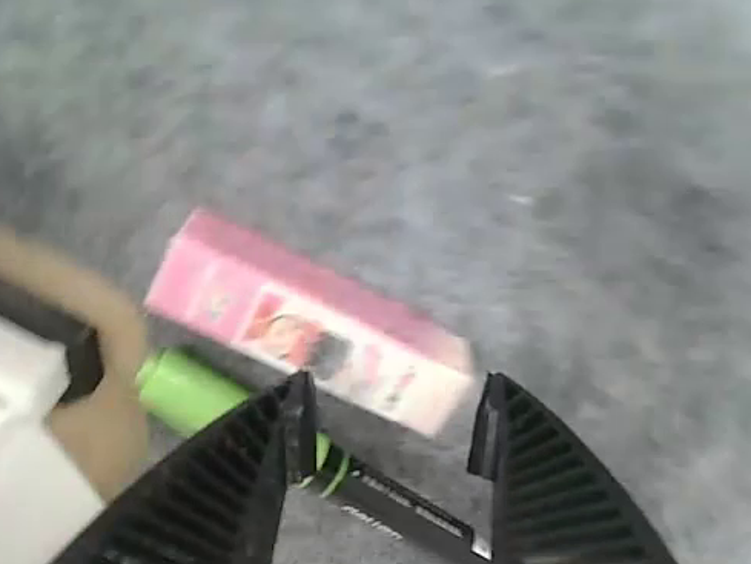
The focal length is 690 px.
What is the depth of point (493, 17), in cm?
11.5
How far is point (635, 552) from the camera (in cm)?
8.8
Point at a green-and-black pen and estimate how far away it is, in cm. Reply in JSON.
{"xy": [200, 386], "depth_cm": 14.6}
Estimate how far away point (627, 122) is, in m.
0.122
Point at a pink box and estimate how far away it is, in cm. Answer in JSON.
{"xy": [314, 325], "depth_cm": 12.5}
